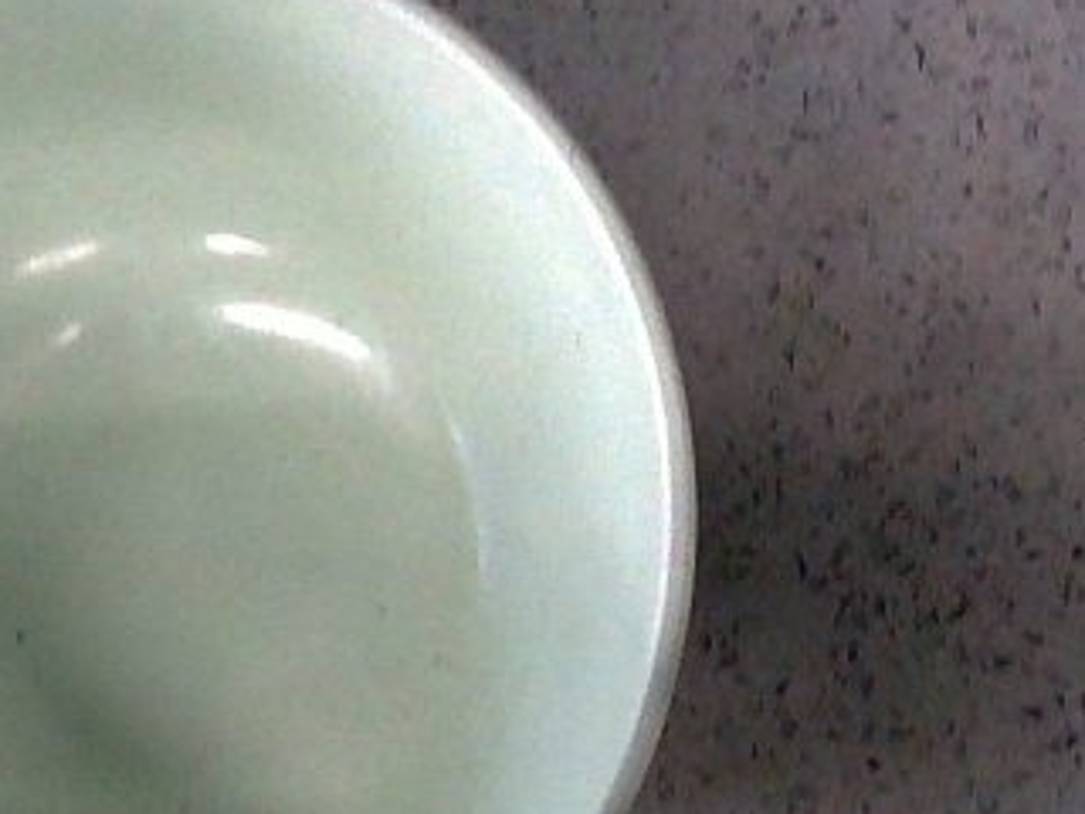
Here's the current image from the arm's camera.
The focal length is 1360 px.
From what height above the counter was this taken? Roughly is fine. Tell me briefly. It's 180 millimeters up.
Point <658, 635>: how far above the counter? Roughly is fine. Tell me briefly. It's 53 millimeters up.
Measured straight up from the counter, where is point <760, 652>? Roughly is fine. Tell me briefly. It's 0 millimeters up.
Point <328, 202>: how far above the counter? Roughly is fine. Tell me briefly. Its height is 25 millimeters.
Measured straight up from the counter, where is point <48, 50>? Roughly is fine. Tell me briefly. Its height is 46 millimeters.
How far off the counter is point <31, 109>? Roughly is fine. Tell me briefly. It's 38 millimeters up.
